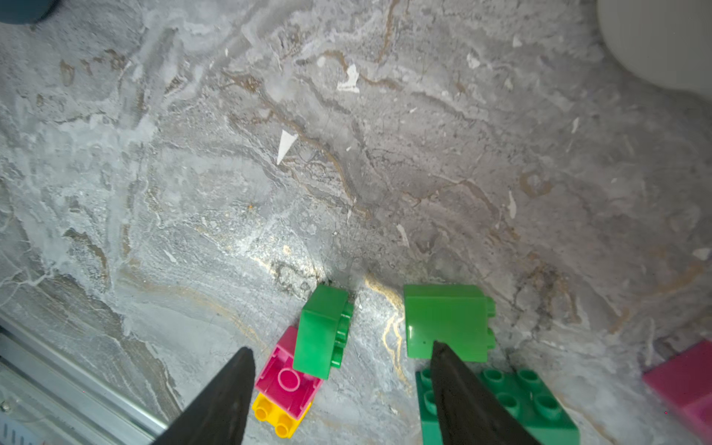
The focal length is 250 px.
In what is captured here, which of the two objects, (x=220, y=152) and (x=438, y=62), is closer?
(x=438, y=62)

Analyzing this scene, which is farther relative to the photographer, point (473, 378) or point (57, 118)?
point (57, 118)

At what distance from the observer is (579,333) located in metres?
0.125

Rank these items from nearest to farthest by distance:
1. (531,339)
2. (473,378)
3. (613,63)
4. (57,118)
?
(473,378) → (613,63) → (531,339) → (57,118)

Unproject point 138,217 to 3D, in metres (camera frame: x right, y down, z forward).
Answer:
(-0.141, -0.001, 0.175)

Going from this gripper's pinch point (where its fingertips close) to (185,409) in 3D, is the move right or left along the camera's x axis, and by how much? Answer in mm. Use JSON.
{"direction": "left", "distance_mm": 40}

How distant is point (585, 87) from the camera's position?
112mm

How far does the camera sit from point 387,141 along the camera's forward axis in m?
0.133

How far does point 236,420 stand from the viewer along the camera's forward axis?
7.9cm

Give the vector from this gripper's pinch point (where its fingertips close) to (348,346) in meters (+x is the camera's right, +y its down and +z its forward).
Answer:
(0.007, 0.024, 0.059)

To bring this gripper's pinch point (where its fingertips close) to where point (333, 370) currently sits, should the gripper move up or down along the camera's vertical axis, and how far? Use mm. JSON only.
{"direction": "down", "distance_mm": 40}

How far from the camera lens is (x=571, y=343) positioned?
0.126 metres

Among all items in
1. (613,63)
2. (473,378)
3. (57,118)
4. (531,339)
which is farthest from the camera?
(57,118)

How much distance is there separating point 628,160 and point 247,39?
19.9 cm

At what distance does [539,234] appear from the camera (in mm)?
123

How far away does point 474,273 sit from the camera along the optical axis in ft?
0.433

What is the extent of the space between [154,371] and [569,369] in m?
0.272

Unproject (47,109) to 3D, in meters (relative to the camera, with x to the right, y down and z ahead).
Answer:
(-0.214, -0.075, 0.181)

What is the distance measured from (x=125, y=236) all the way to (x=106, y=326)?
0.076 metres

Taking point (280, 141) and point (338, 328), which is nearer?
point (338, 328)

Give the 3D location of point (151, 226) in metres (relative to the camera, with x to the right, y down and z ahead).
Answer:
(-0.132, 0.005, 0.174)

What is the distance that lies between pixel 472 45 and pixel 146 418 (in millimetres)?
329

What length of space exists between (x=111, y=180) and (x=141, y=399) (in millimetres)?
163

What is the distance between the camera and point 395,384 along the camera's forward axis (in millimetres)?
149

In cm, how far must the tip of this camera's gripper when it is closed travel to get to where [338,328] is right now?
2.8

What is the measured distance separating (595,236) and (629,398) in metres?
0.080

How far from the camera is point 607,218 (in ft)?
0.381
